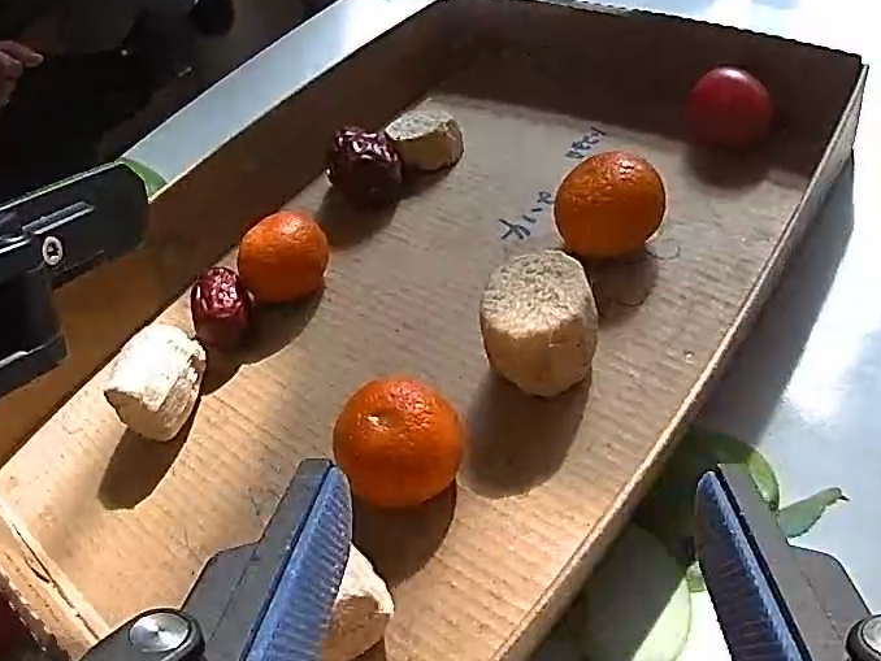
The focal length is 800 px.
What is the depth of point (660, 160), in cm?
29.4
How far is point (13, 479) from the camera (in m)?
0.23
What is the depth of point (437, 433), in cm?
19.0
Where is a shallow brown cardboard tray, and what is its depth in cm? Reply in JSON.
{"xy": [100, 523], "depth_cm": 21.1}
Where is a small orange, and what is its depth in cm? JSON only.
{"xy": [396, 442], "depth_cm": 18.7}
